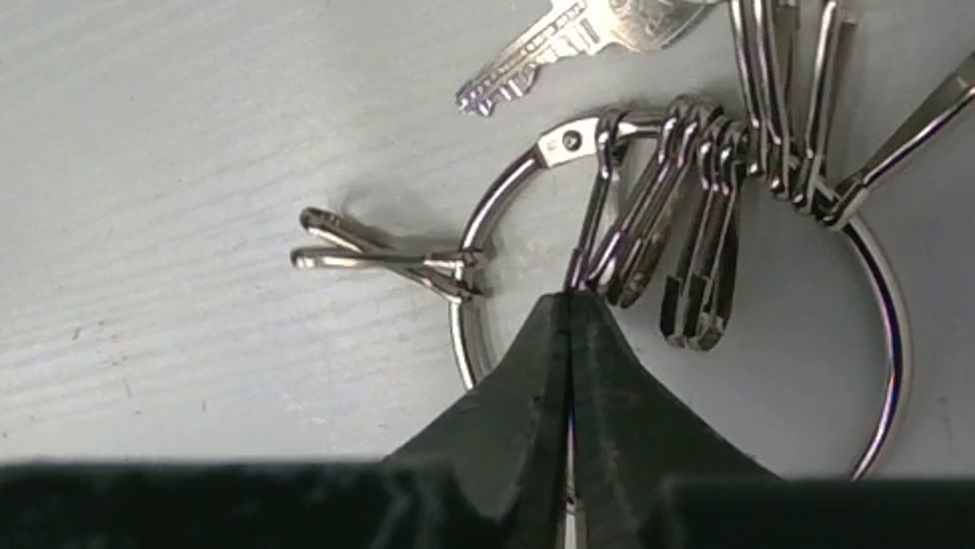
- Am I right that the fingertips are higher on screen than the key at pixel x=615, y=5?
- No.
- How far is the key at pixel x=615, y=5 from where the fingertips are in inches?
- Estimated at 2 inches.
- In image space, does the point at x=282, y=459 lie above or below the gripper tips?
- In the photo, the point at x=282, y=459 is below the gripper tips.
